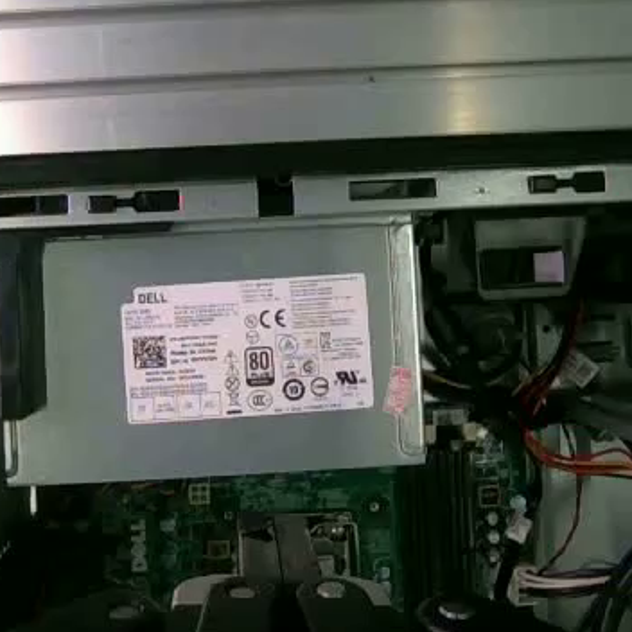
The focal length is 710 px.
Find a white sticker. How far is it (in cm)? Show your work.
Pixel: (250, 347)
Edge pixels: (125, 356), (368, 340)
Size in the image = sqrt((368 - 125)**2 + (356 - 340)**2) = 244 px
True size ~ 7.6 cm
Distance from the camera = focal length * true size / size in the image = 710 * 7.6 / 244 = 22.1 cm
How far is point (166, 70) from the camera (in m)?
0.385
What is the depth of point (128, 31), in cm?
38.5
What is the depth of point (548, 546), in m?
0.352
